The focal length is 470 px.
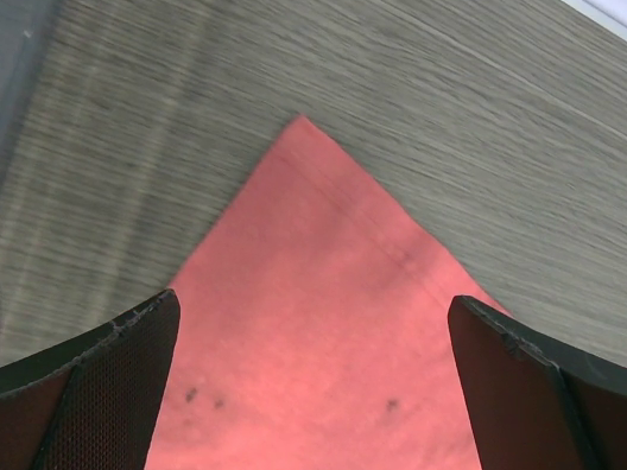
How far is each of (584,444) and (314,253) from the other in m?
0.140

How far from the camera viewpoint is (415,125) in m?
0.207

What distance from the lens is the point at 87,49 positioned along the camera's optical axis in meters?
0.176

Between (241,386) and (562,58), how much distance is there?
8.41 inches

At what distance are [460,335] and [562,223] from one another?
0.129 meters

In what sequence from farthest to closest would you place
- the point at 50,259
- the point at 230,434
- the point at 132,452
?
the point at 230,434
the point at 50,259
the point at 132,452

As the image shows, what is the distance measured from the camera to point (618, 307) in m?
0.245

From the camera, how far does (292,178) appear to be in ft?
0.647

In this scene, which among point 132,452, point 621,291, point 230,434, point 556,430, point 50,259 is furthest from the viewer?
point 621,291

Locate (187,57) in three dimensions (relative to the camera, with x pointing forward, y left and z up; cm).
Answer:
(18.4, 4.9, 6.9)

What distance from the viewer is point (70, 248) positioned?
18.2 centimetres

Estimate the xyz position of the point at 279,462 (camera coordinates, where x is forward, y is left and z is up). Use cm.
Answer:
(21.0, 1.5, -10.4)

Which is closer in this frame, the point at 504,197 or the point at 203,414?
the point at 203,414

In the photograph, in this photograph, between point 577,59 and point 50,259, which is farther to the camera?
point 577,59

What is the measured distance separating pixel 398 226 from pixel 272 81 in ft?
0.271

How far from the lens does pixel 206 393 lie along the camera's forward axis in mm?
199

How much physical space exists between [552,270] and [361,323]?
0.343ft

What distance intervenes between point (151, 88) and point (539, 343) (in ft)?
0.527

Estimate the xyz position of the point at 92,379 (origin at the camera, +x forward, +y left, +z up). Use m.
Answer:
(0.091, 0.043, -0.028)

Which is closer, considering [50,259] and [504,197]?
[50,259]

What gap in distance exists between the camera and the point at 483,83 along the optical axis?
0.212 m

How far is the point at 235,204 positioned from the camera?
0.633 feet

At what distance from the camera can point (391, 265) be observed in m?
0.212
